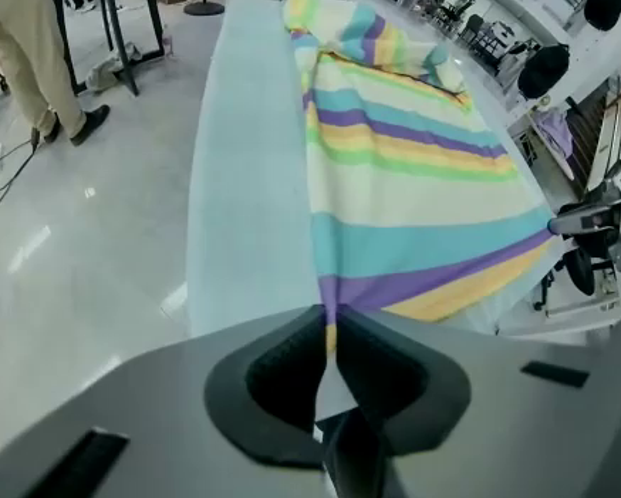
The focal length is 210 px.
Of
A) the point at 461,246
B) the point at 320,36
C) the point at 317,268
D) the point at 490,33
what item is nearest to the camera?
the point at 317,268

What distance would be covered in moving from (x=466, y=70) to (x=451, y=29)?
510.2 cm

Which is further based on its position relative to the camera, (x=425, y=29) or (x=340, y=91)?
(x=425, y=29)

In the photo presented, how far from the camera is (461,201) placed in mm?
193

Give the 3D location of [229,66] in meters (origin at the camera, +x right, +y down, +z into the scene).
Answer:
(-0.092, -0.190, 0.170)

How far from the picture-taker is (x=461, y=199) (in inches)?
7.64

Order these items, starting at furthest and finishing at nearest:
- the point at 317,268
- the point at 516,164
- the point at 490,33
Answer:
the point at 490,33, the point at 516,164, the point at 317,268

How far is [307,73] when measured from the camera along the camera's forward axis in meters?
0.183

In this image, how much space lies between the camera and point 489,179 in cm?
22.2

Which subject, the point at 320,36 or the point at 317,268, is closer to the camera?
the point at 317,268

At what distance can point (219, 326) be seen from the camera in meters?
0.118

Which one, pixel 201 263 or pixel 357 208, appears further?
pixel 357 208

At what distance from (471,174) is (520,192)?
5.32 inches

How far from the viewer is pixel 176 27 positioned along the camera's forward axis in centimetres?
99.8

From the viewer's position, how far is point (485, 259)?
0.590 ft

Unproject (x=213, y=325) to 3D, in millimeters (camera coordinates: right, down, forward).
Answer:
(-54, 44, 117)

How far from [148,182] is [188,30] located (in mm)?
1467

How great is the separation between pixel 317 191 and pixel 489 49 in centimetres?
607.6

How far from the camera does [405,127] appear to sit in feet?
0.669

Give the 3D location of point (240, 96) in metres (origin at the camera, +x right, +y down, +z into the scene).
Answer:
(-0.068, -0.140, 0.163)

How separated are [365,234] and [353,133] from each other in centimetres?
9.6

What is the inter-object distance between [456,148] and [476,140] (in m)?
0.077

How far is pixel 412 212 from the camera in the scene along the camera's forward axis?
173 millimetres
